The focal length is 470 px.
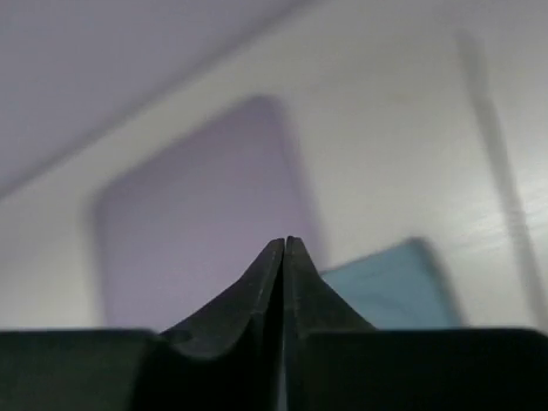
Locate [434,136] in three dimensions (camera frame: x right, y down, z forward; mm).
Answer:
(148, -63, 416)

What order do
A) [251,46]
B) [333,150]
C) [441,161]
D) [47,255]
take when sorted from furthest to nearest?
1. [47,255]
2. [251,46]
3. [333,150]
4. [441,161]

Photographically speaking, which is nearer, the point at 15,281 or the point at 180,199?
the point at 180,199

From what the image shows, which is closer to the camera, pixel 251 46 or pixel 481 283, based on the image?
pixel 481 283

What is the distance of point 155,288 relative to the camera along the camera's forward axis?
56.4 centimetres

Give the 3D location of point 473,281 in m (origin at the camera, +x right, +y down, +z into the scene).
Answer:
(0.163, 0.062, 0.370)

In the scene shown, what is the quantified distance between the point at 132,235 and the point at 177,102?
183 millimetres

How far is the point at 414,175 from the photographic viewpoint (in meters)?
0.417

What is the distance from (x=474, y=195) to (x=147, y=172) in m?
0.413

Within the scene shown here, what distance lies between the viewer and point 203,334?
7.8 cm

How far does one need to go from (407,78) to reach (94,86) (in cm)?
38.6

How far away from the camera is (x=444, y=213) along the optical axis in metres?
0.396

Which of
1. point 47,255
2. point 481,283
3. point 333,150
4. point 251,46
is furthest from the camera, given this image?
point 47,255

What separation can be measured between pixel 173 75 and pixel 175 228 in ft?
0.640

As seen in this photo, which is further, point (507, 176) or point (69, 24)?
point (69, 24)

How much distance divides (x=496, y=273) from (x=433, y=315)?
62 mm

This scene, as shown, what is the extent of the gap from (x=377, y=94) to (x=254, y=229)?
0.626ft

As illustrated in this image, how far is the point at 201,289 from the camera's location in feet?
1.723

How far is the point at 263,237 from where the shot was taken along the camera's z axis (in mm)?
494

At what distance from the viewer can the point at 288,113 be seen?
0.512 meters

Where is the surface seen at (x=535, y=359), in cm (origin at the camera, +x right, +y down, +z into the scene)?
(1.9, 1.1, 3.2)

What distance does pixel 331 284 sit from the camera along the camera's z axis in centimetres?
43.5

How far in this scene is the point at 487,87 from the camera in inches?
15.66
